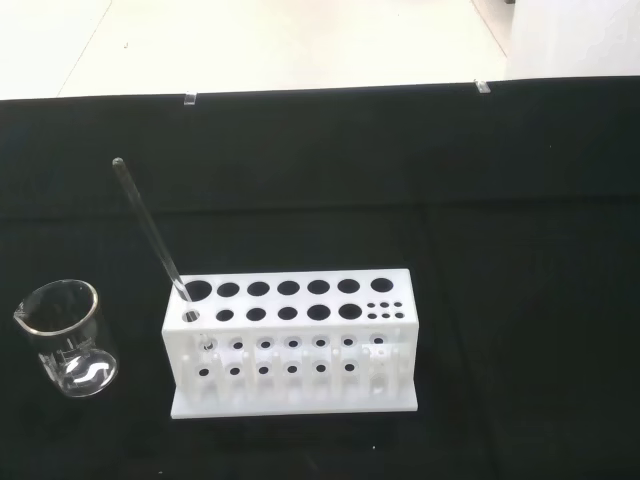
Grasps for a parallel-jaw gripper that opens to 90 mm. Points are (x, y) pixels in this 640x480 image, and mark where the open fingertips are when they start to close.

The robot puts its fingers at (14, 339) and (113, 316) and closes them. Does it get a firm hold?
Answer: Yes

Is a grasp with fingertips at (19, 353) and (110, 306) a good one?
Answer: Yes

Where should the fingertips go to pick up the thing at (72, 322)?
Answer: [[14, 349], [113, 308]]

